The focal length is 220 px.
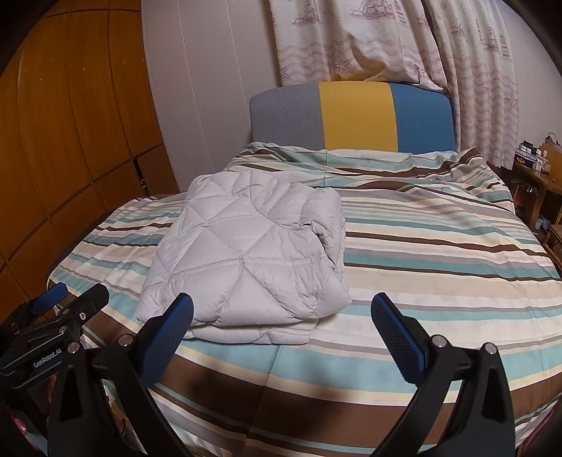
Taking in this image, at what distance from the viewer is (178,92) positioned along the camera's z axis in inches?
49.71

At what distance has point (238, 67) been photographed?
1094 mm

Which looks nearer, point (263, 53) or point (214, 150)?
point (263, 53)

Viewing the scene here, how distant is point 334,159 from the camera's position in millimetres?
941

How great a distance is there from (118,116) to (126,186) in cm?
52.9

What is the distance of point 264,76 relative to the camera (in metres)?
1.110

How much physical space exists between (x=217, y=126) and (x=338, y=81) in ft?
2.976

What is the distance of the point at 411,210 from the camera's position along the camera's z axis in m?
0.441

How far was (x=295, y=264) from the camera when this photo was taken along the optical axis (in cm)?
23.8

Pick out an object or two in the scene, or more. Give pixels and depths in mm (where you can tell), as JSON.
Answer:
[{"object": "jacket", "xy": [246, 260], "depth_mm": 236}, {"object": "wooden side table", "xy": [537, 176]}]

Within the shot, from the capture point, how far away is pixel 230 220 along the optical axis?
0.962ft

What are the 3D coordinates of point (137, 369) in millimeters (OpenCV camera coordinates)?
(-52, 49, 55)

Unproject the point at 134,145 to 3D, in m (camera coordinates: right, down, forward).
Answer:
(-1.078, -0.671, 1.232)

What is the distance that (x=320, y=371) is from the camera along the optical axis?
20.3cm

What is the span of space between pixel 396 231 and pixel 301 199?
229 mm

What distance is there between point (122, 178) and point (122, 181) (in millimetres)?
25

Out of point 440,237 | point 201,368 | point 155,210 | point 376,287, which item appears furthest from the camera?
point 155,210
